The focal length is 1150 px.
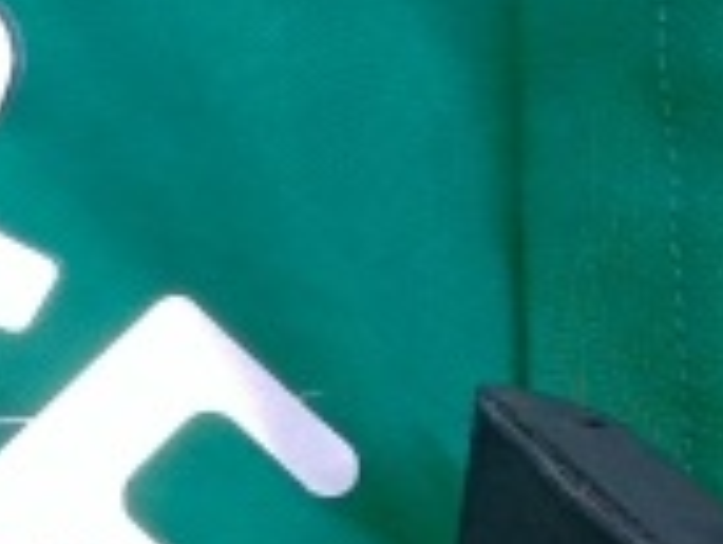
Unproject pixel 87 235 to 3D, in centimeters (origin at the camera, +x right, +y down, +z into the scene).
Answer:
(-2.5, -0.4, 10.6)

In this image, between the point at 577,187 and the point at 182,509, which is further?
the point at 577,187

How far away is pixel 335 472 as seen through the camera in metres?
0.101

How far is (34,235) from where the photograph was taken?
0.104 meters

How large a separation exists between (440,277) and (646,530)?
4.1 cm

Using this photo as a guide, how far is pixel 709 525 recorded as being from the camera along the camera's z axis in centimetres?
7.8

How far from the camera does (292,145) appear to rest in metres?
0.116

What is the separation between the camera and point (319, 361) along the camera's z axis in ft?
0.343

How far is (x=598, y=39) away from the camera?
0.123 meters

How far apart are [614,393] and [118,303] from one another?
44mm

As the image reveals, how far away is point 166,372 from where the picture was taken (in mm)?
100

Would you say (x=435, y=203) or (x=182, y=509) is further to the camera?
(x=435, y=203)

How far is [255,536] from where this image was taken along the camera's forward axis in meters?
0.097

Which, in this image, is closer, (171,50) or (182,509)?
(182,509)

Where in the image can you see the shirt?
(345, 55)

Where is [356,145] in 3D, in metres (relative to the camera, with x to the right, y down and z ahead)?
(-0.001, -0.012, 0.118)

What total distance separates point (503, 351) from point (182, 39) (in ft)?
0.145

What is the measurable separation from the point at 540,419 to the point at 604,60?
4.4 centimetres
